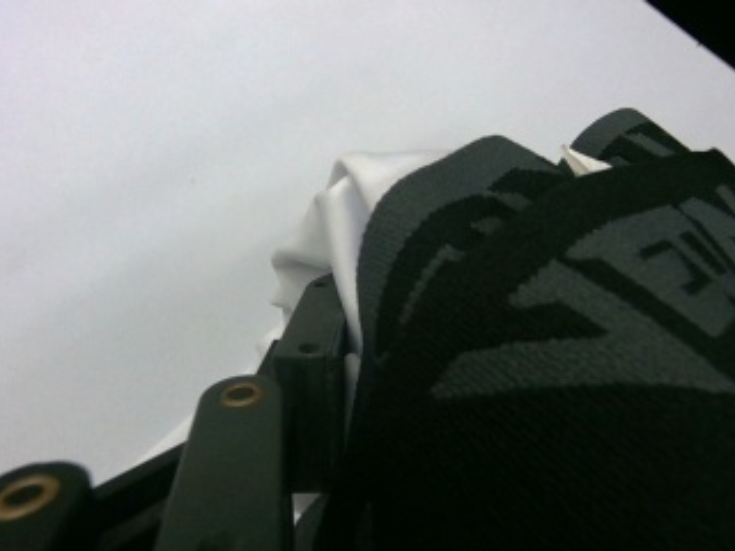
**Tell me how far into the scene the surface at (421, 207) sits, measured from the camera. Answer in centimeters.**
7.8

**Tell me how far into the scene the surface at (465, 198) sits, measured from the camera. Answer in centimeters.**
7.6

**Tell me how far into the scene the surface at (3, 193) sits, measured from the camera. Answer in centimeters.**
21.0

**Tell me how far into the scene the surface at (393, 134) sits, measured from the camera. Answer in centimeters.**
26.5

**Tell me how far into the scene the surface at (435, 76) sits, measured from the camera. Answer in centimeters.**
29.2

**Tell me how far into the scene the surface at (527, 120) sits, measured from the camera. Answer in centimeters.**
28.9

